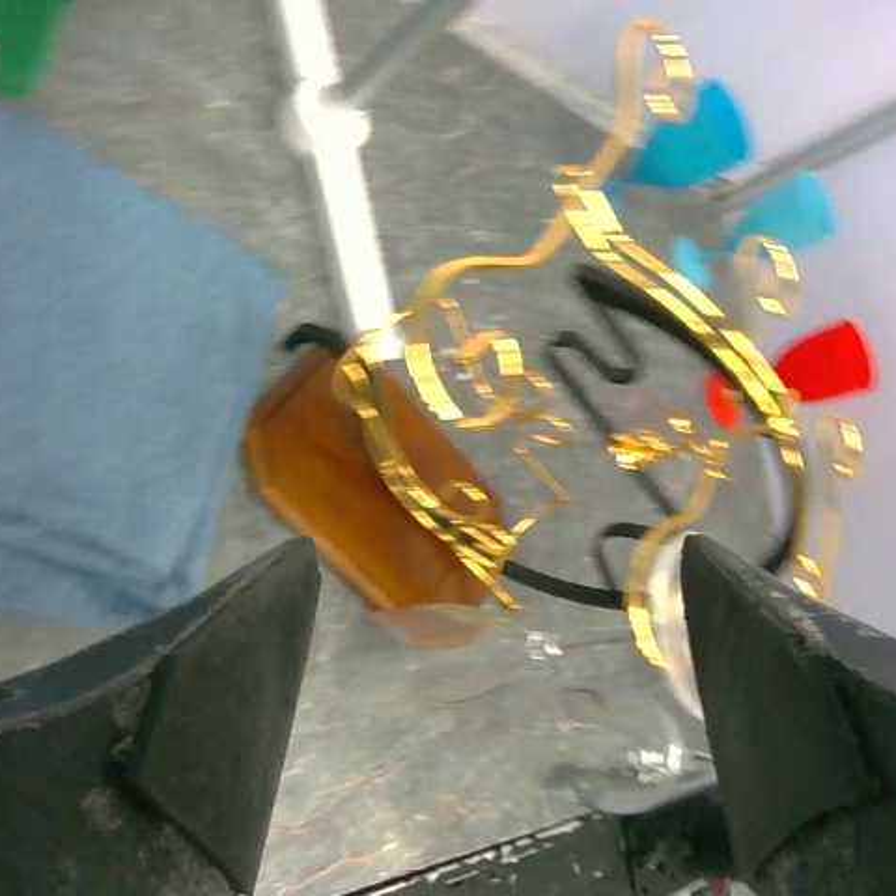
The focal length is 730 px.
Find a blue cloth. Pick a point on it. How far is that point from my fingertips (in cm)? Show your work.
Where the fingertips would meet: at (494, 541), depth ~ 14.9 cm
Blue cloth: at (86, 327), depth ~ 38.4 cm
Ahead = object depth - fingertip depth = 38.4 - 14.9 = 23.5 cm
Right of the fingertips ~ -22.1 cm
Down from the fingertips ~ -8.3 cm
Total distance = sqrt(ahead**2 + right**2 + down**2) = sqrt(23.5**2 + (-22.1)**2 + (-8.3)**2) = 33.3 cm
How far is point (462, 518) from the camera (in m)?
0.522
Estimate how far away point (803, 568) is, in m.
0.379
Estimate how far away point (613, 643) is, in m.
0.645
